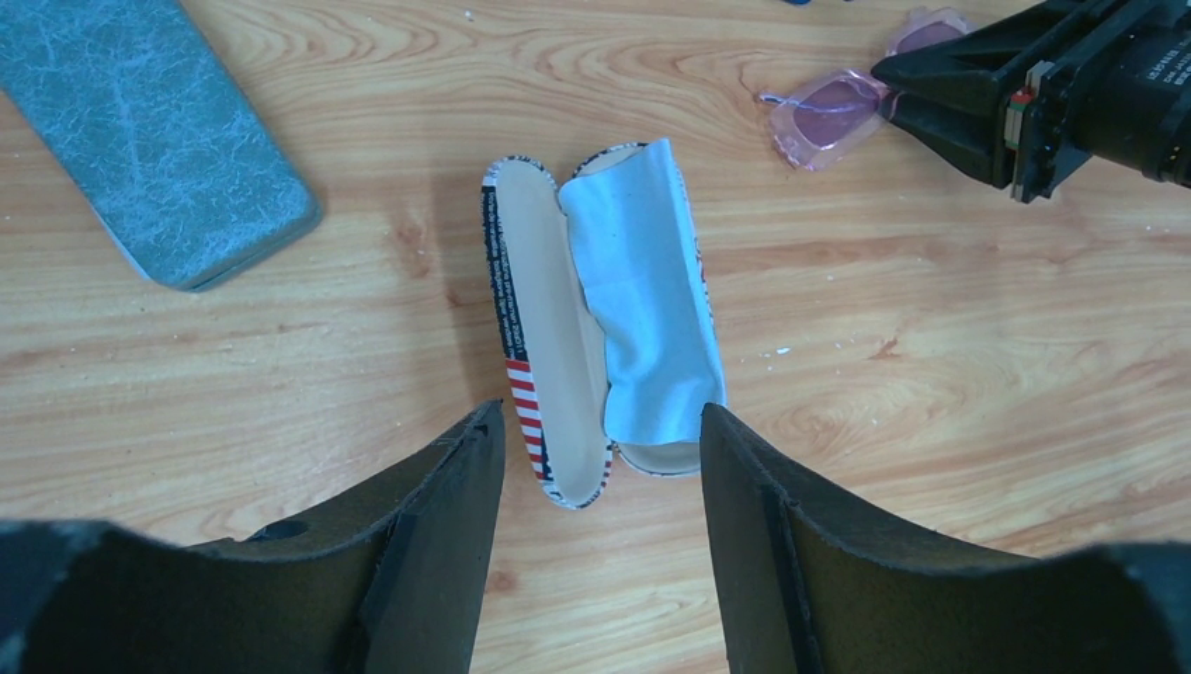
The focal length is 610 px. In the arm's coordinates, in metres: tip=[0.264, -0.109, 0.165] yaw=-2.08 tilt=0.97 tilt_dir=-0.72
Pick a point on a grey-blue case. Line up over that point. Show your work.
Grey-blue case: pixel (125, 94)
Spot straight below the gripper: (524, 395)
Error right in the image ≈ -0.150 m
Error up in the image ≈ 0.110 m
Image right, in the arm's axes = (cos(yaw), sin(yaw)) = (cos(-2.08), sin(-2.08)) = (-0.487, -0.873)
Image up, in the arm's axes = (-sin(yaw), cos(yaw)) = (0.873, -0.487)
Move = error right × image right + error up × image up = -0.150 × (-0.487, -0.873) + 0.110 × (0.873, -0.487) = (0.169, 0.077) m
Goal = tip + move = (0.264, -0.109) + (0.169, 0.077) = (0.433, -0.032) m
Length of the move = √(0.169² + 0.077²) = 0.186 m
Lined up to begin with (within 0.02 m)? 0.186 ≥ 0.02, so no
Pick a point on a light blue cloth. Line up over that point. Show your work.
Light blue cloth: pixel (627, 204)
Spot straight below the gripper: (524, 395)
Error right in the image ≈ 0.050 m
Error up in the image ≈ 0.090 m
Image right, in the arm's axes = (cos(yaw), sin(yaw)) = (cos(-2.08), sin(-2.08)) = (-0.487, -0.873)
Image up, in the arm's axes = (-sin(yaw), cos(yaw)) = (0.873, -0.487)
Move = error right × image right + error up × image up = 0.050 × (-0.487, -0.873) + 0.090 × (0.873, -0.487) = (0.054, -0.087) m
Goal = tip + move = (0.264, -0.109) + (0.054, -0.087) = (0.318, -0.196) m
Length of the move = √(0.054² + (-0.087)²) = 0.102 m
Lined up to begin with (within 0.02 m)? 0.102 ≥ 0.02, so no
